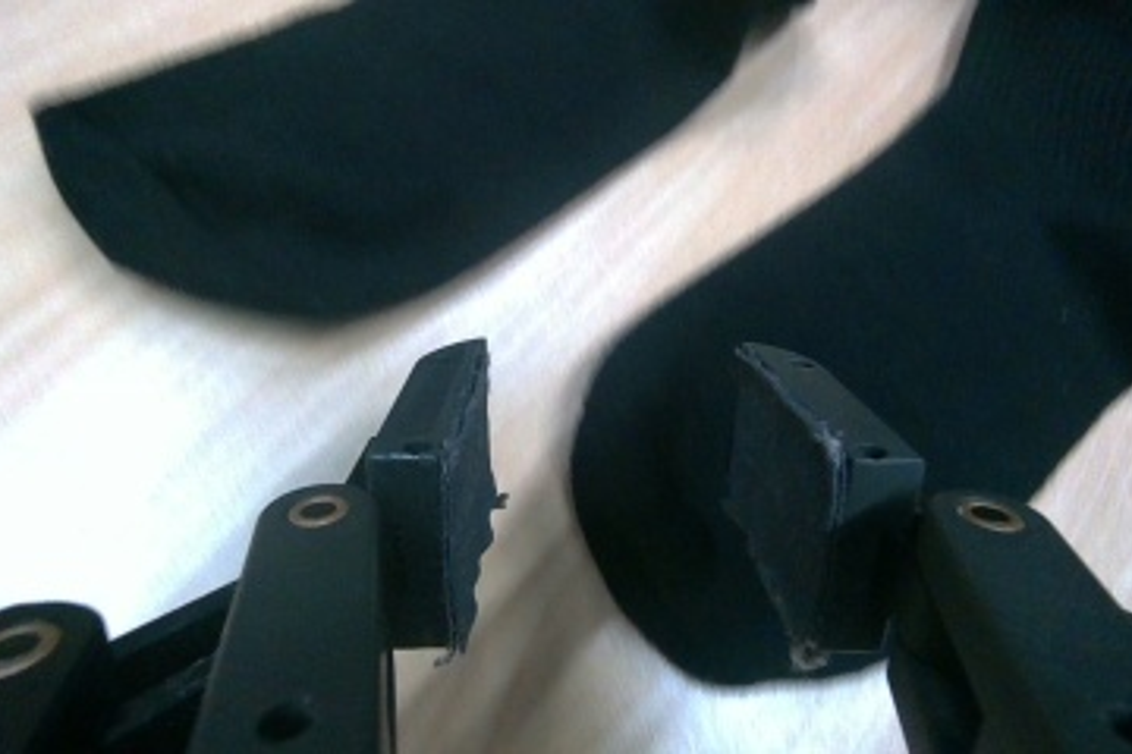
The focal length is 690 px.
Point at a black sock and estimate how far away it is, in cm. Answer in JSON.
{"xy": [992, 278], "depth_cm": 16.4}
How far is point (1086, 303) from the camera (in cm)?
16.4
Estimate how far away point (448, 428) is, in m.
0.079
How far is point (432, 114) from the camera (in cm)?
15.1
